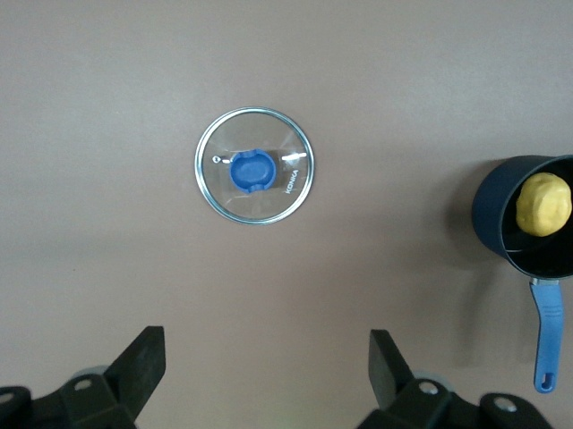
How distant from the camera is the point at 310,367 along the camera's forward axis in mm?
602

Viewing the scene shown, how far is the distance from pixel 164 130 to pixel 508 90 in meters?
0.500

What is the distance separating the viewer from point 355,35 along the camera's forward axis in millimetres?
475

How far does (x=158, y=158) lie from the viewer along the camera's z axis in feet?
1.678

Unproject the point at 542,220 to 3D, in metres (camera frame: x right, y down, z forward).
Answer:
(0.357, 0.003, 0.486)

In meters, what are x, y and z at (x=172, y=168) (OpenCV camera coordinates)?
(-0.174, -0.074, 0.515)

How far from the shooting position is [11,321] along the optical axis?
57.1 cm

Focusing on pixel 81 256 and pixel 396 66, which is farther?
pixel 81 256

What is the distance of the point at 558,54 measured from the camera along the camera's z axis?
48.6cm

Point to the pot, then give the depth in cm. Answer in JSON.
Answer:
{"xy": [491, 207], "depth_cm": 48.4}

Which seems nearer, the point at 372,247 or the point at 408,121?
the point at 408,121

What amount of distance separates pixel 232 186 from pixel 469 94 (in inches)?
14.59

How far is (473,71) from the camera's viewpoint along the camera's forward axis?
489 millimetres

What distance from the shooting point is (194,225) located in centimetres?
53.7

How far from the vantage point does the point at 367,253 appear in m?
0.553

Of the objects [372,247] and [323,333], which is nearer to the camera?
[372,247]

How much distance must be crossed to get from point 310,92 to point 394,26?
144 mm

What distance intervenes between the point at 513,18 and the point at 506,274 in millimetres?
383
